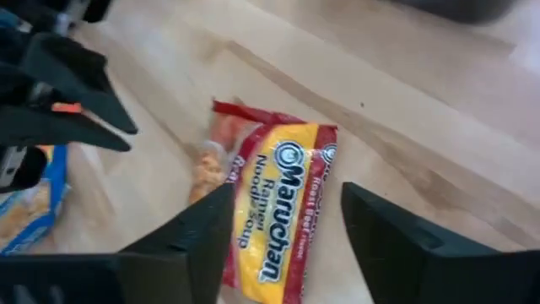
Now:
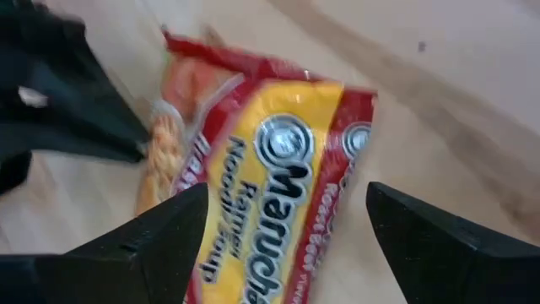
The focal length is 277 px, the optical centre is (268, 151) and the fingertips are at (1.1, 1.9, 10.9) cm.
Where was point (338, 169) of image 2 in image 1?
[320, 169]
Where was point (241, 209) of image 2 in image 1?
[264, 196]
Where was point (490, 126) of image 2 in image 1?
[401, 143]
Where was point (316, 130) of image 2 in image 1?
[306, 148]
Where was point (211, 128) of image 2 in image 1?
[245, 151]
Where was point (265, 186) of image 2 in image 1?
[279, 180]
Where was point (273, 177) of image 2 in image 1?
[284, 175]
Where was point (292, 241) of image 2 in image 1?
[295, 213]
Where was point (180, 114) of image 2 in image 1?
[223, 146]
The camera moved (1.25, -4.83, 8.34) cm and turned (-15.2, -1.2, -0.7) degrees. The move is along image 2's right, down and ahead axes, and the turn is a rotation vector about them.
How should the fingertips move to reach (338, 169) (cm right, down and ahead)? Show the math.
Same point in image 1: (320, 169)
Lens distortion: small
Corrected for the turn = (320, 169) rotated by (15.2, 1.2, 0.7) degrees = (327, 95)
Shift in y = 95 - 169 = -74 px
Pixels from centre = 95 - 151 = -56 px
Depth = (focal length × move down - pixels from centre × move ahead) / shift = (277 × (-4.83) - (-56) × 8.34) / (-74) = (-1337.91 - (-467.04)) / (-74) = -870.87 / (-74) = 11.8 cm
Right of the camera = (x - centre x) × depth / focal length = (338 - 268) × 11.8 / 277 = 3.0 cm
Down from the camera = (y - centre y) × depth / focal length = (169 - 151) × 11.8 / 277 = 0.8 cm
From the fingertips = (right, down, depth) - fingertips = (3.0, 0.8, 11.8) - (1.1, 1.9, 10.9) = (1.9, -1.1, 0.9) cm
Would the fingertips close on that exact spot? maybe
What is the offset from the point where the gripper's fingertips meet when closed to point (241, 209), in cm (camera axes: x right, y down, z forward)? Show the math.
Same point in image 1: (264, 196)
Lens distortion: small
Corrected for the turn = (264, 196) rotated by (15.2, 1.2, 0.7) degrees = (270, 122)
Shift in y = 122 - 209 = -87 px
Pixels from centre = 122 - 151 = -29 px
Depth = (focal length × move down - pixels from centre × move ahead) / shift = (277 × (-4.83) - (-29) × 8.34) / (-87) = (-1337.91 - (-241.86)) / (-87) = -1096.05 / (-87) = 12.6 cm
Right of the camera = (x - centre x) × depth / focal length = (241 - 268) × 12.6 / 277 = -1.2 cm
Down from the camera = (y - centre y) × depth / focal length = (209 - 151) × 12.6 / 277 = 2.6 cm
From the fingertips = (right, down, depth) - fingertips = (-1.2, 2.6, 12.6) - (1.1, 1.9, 10.9) = (-2.3, 0.7, 1.7) cm
Would the fingertips close on that exact spot? maybe
